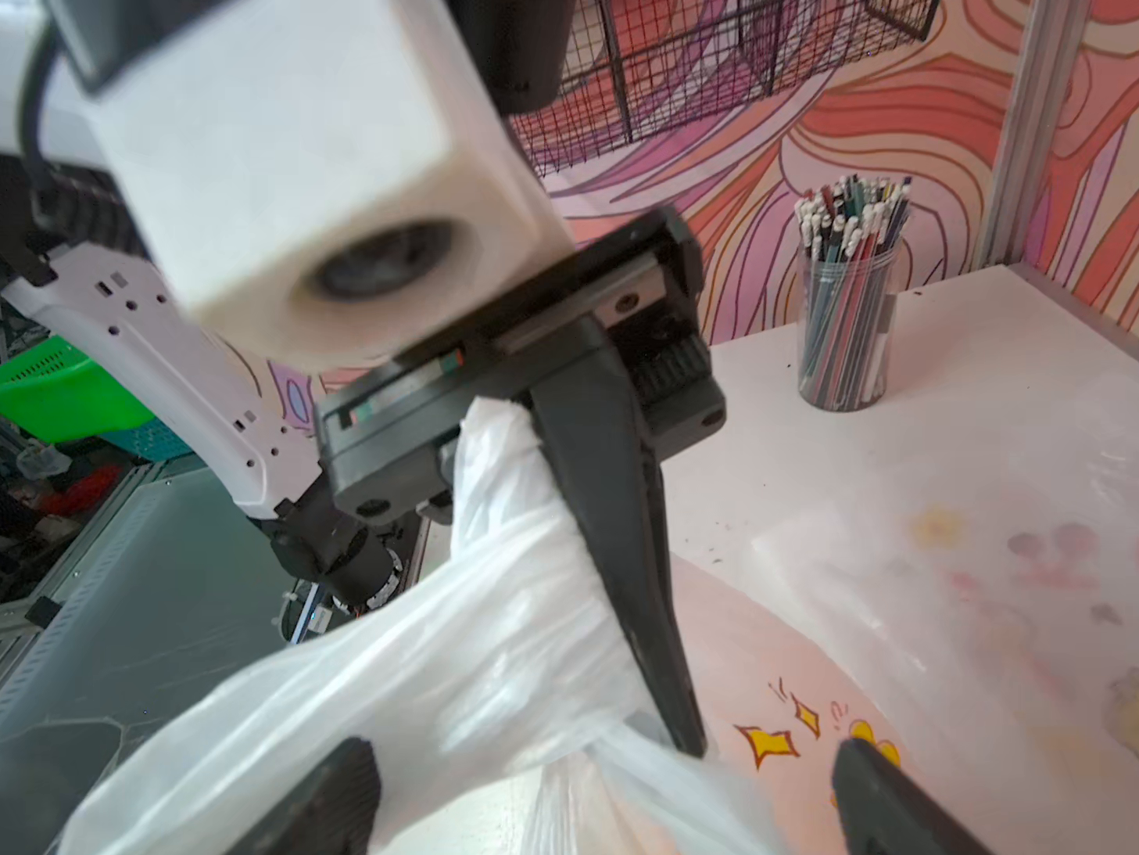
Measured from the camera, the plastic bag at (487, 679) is 4.2 in away.
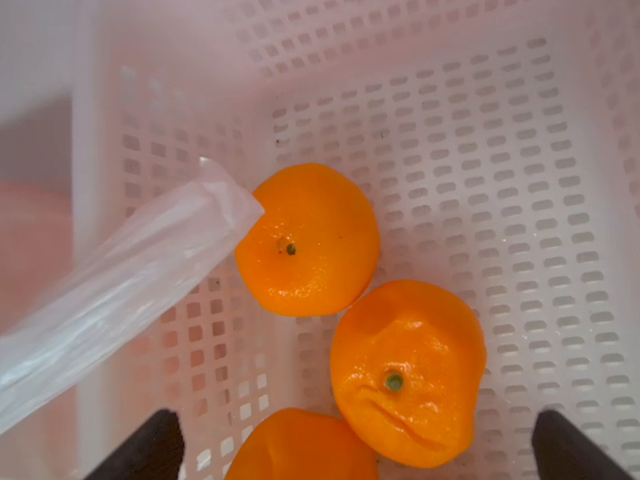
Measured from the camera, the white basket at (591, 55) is 8.2 in away.
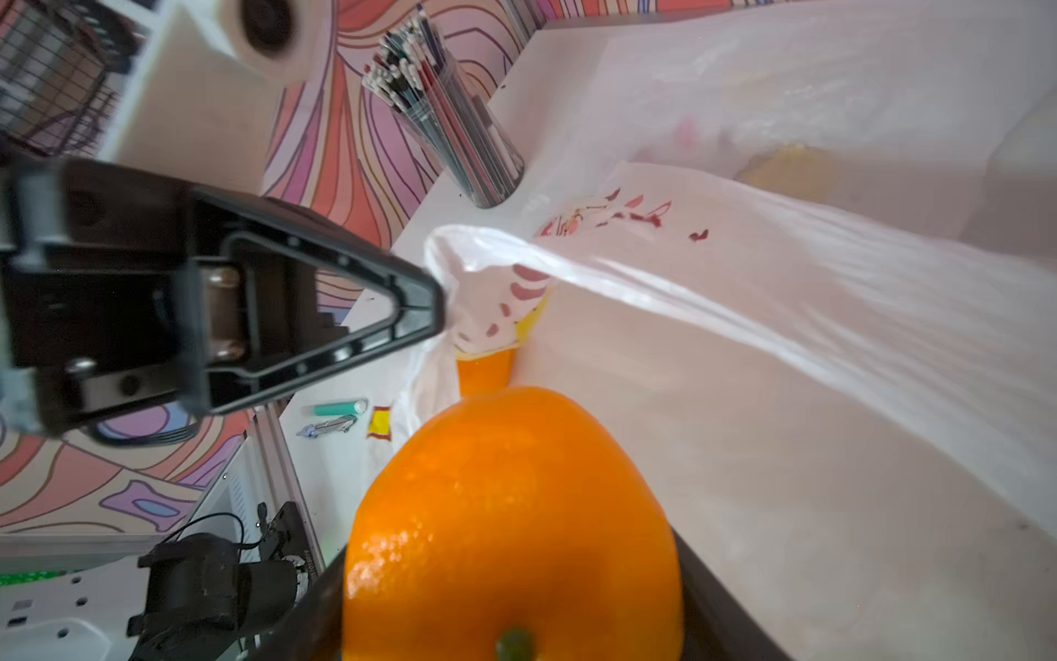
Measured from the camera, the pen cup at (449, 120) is 15.3 in away.
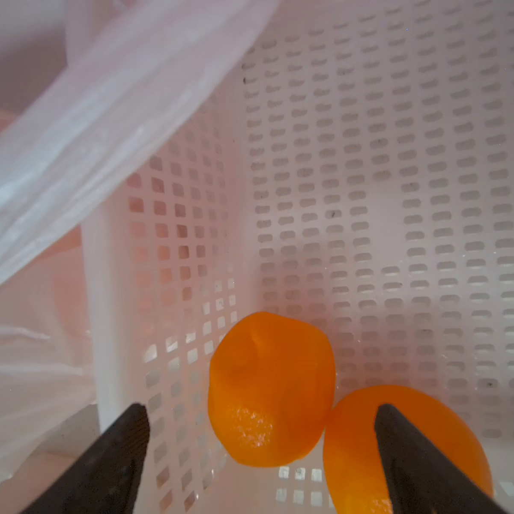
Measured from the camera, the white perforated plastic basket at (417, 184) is 7.2 in away.
